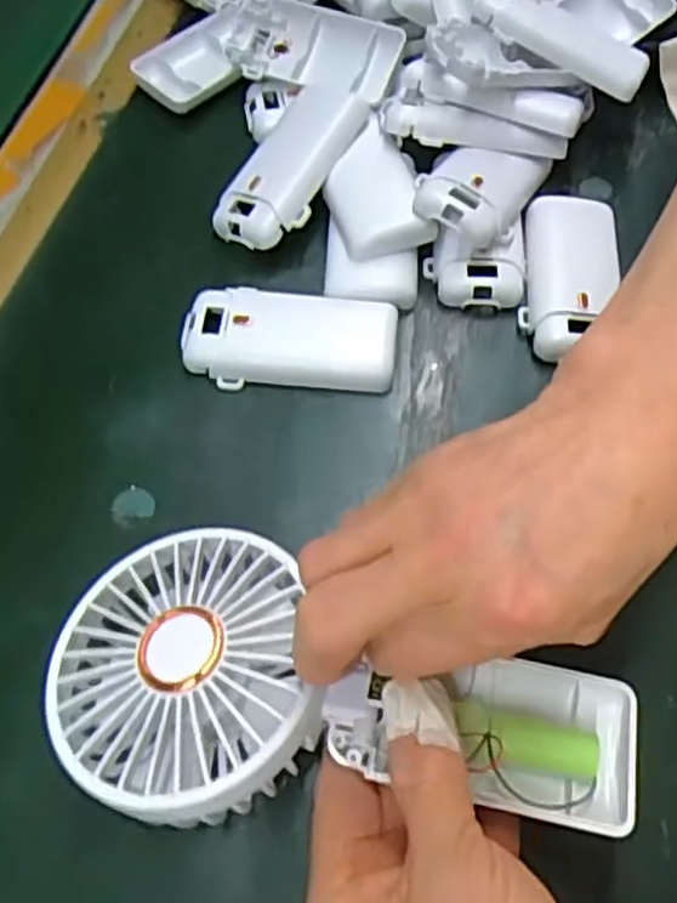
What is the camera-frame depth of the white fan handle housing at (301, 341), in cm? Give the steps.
Edges: (181, 338), (396, 343)
Actual size parallel to the image plane: about 9.6 cm
Size in pixels = sqrt((396 - 181)^2 + (343 - 338)^2) = 215 px
Focal length: about 810 px
Distance = focal length * actual size / size in pixels = 810 * 9.6 / 215 = 36.2 cm
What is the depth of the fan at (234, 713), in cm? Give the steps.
Edges: (44, 684), (635, 695)
Actual size parallel to the image plane: about 18.4 cm
Size in pixels = sqrt((635 - 44)^2 + (695 - 684)^2) = 591 px
Distance = focal length * actual size / size in pixels = 810 * 18.4 / 591 = 25.2 cm
